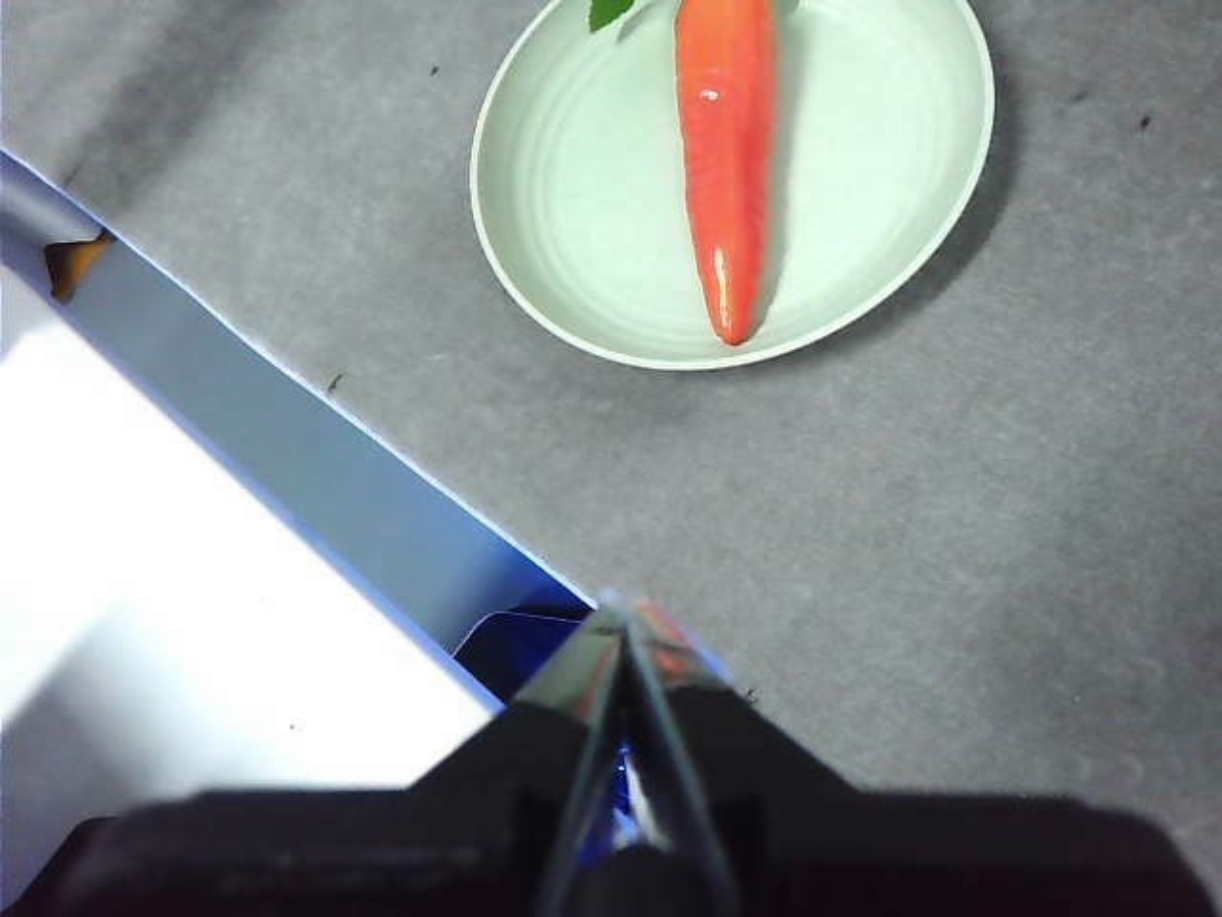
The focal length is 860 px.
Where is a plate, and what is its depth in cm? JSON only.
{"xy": [884, 81], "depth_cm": 33.3}
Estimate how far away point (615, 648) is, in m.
0.113
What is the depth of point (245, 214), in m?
0.409
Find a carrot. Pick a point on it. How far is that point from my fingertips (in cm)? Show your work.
Where the fingertips would meet: pixel (625, 622), depth: about 13.4 cm
Carrot: pixel (722, 37), depth: about 31.7 cm
Ahead = object depth - fingertip depth = 31.7 - 13.4 = 18.3 cm
Right of the fingertips: about 3.5 cm
Down from the fingertips: about -18.0 cm
Distance = sqrt(ahead^2 + right^2 + down^2) = sqrt(18.3^2 + 3.5^2 + (-18.0)^2) = 25.9 cm
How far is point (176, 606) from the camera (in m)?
0.377
